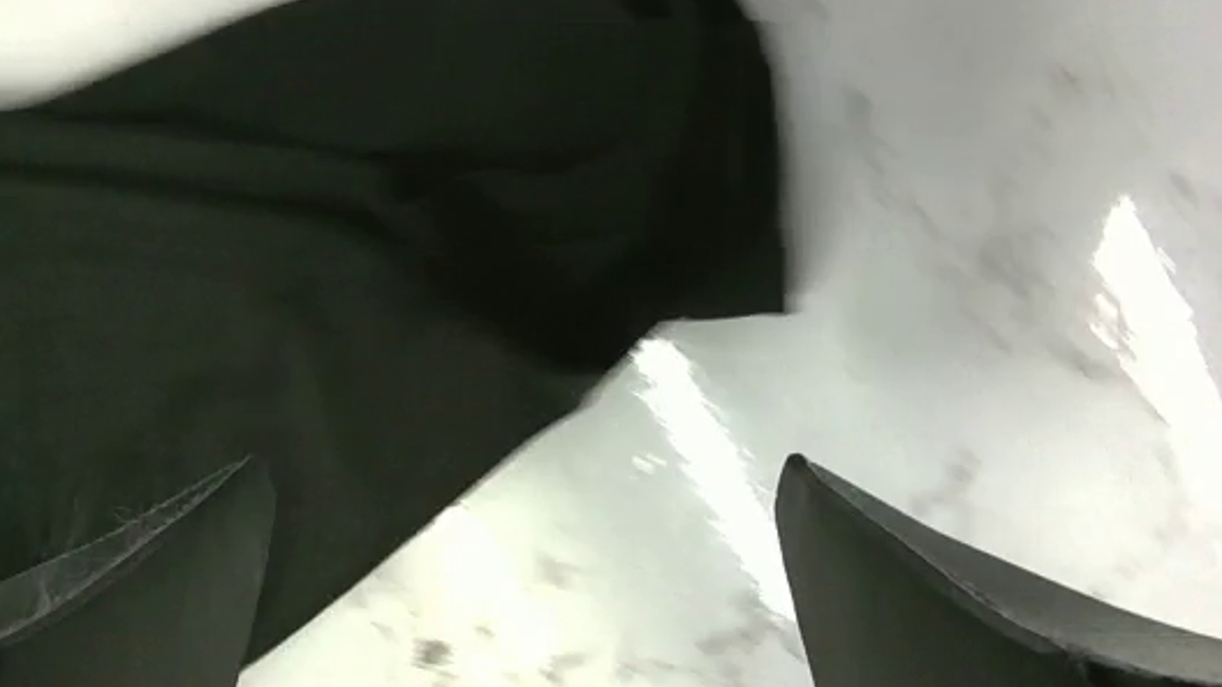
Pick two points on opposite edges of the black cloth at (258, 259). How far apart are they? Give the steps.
Actual size ≈ 14.5 cm
Endpoints: (204, 36), (340, 591)
Apparent size = √((340 − 204)² + (591 − 36)²) = 571 px
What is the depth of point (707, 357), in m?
0.185
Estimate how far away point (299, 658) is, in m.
0.268
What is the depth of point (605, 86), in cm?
17.2
